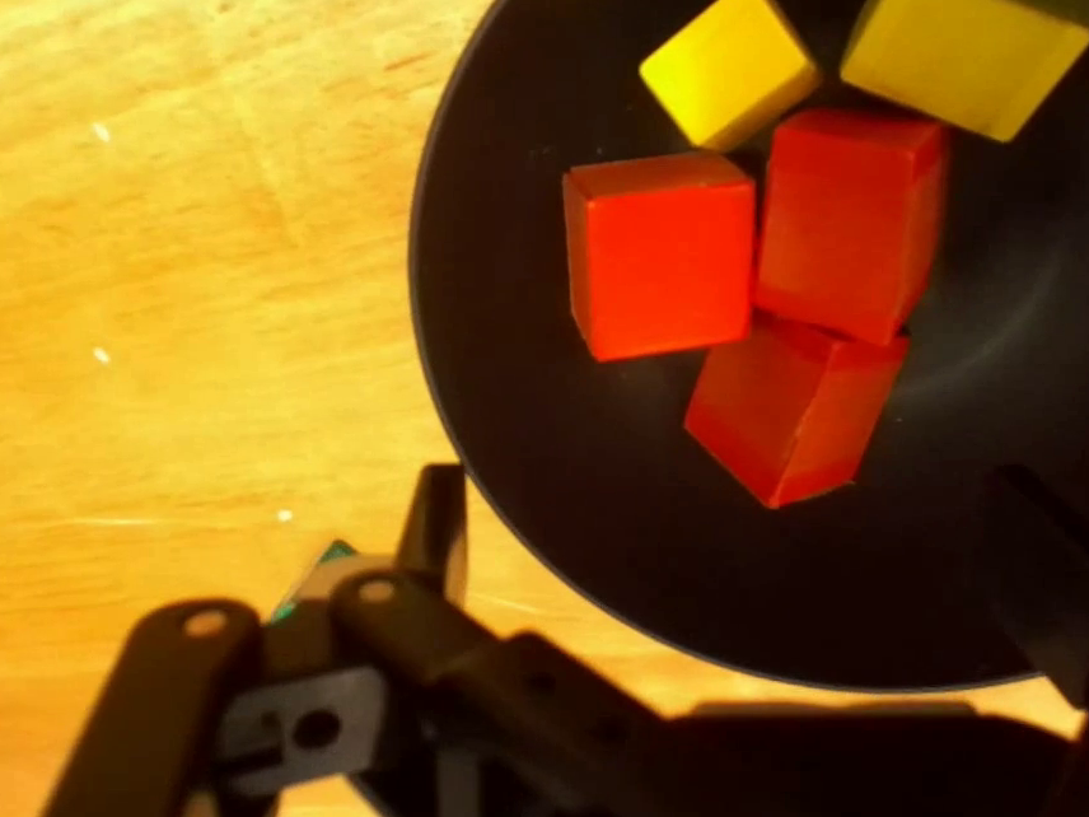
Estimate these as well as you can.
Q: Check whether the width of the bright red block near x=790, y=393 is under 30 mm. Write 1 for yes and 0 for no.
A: 0
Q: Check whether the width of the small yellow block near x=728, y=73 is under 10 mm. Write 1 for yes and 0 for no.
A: 0
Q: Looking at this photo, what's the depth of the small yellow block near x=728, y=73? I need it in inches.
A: 7.1 in
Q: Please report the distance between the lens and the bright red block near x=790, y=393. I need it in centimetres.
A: 20.1 cm
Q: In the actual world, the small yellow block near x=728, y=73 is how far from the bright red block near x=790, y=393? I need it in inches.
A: 2.6 in
